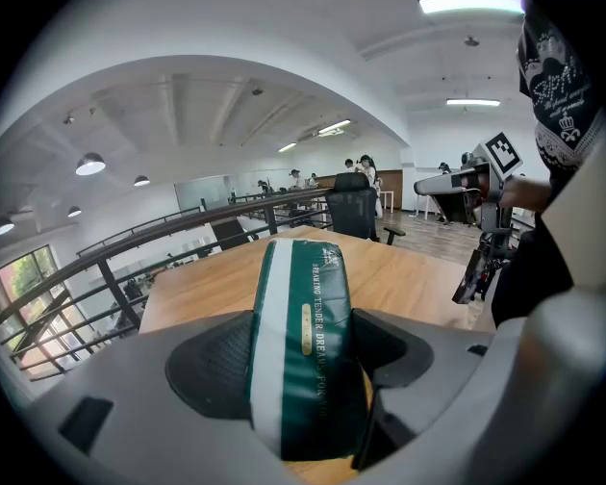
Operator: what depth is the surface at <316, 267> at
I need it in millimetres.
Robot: 101 millimetres
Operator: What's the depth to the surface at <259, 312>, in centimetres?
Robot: 8.2 centimetres
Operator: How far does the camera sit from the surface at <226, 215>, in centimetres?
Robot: 97.2 centimetres
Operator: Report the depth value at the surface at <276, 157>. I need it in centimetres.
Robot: 669.2 centimetres
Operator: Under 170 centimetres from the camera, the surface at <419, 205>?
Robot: nope
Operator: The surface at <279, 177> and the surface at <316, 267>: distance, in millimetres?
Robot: 7856 millimetres
